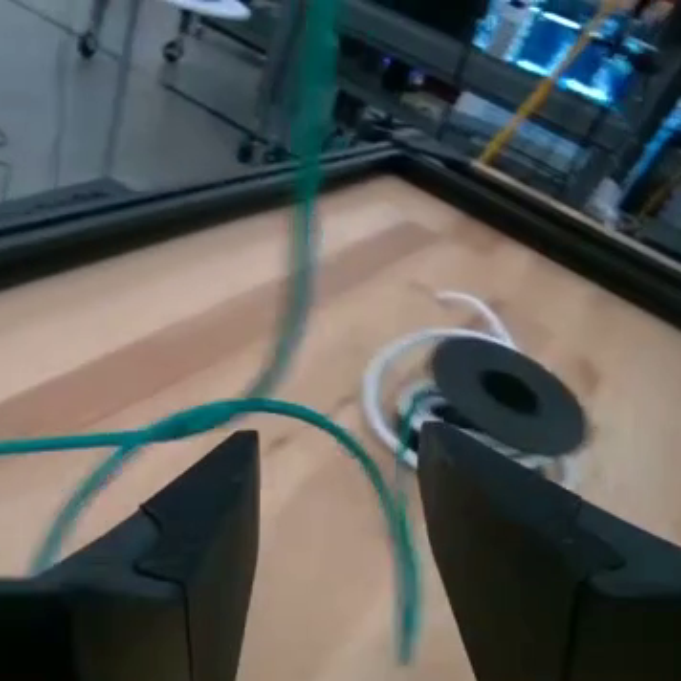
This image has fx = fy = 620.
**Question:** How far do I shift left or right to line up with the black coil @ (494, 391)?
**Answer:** 3.0 in right to line up with the black coil @ (494, 391).

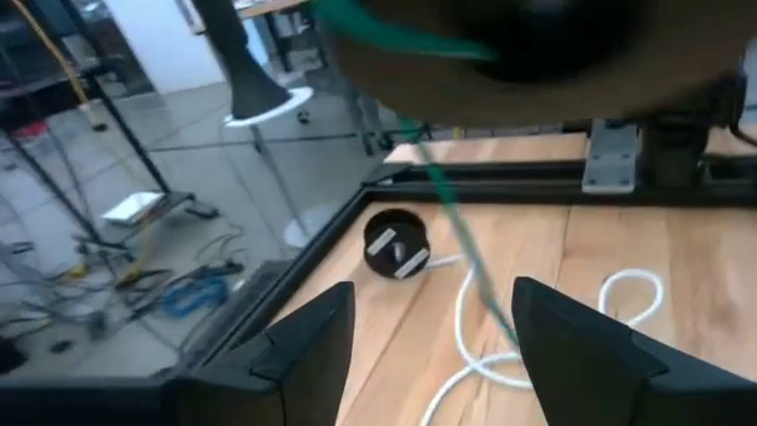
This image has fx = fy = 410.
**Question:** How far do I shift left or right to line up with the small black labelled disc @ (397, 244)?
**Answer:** 0.6 in left to line up with the small black labelled disc @ (397, 244).

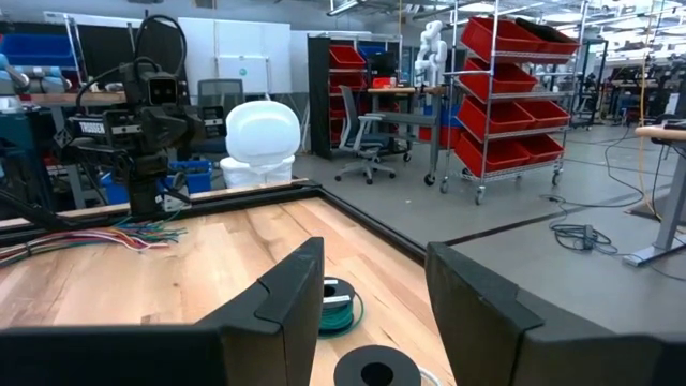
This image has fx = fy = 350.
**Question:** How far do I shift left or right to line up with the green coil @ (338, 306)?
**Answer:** 0.7 in left to line up with the green coil @ (338, 306).

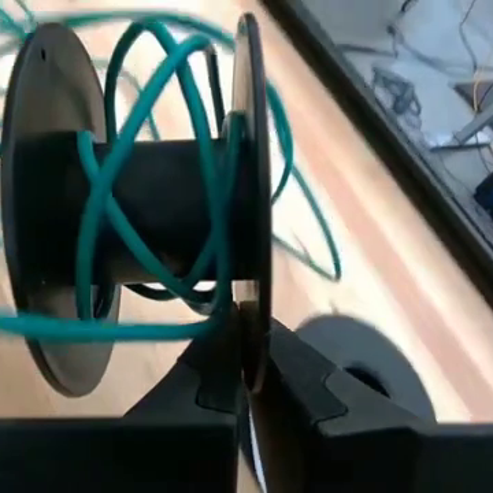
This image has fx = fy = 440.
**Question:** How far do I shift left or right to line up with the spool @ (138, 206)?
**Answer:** 0.9 in left to line up with the spool @ (138, 206).

